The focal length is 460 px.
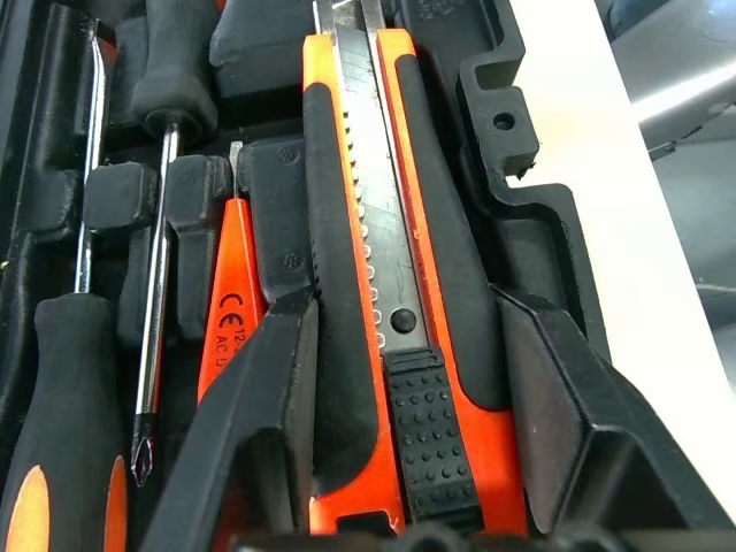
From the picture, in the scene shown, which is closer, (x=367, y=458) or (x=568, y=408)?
(x=568, y=408)

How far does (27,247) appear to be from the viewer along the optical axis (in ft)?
0.399

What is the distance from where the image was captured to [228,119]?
0.467ft

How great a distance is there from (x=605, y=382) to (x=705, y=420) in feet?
0.212

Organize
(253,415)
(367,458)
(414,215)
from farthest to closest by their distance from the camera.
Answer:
(414,215)
(367,458)
(253,415)

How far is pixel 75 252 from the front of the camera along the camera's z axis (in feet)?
0.418

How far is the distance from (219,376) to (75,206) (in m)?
0.087

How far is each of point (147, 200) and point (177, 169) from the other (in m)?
0.012

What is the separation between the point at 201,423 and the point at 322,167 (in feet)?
0.234

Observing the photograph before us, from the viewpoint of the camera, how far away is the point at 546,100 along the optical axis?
0.476ft

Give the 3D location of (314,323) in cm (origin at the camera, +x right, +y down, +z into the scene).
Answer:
(-1.1, 1.0, 9.6)

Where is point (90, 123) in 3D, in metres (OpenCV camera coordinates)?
(-0.084, -0.046, 0.137)

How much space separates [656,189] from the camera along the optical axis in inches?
5.15

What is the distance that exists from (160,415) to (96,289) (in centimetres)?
4.1

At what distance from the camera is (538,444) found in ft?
0.249

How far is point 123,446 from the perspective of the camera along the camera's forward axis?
108mm

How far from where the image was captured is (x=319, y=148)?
0.117 m

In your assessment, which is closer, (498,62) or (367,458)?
(367,458)

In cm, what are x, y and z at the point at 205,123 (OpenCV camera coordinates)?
(-4.8, -4.5, 13.5)

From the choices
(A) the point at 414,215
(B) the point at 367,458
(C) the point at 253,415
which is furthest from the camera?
(A) the point at 414,215

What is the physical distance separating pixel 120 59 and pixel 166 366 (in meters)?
0.108

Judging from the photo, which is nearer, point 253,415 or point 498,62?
point 253,415

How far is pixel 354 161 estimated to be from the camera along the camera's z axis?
11.8cm
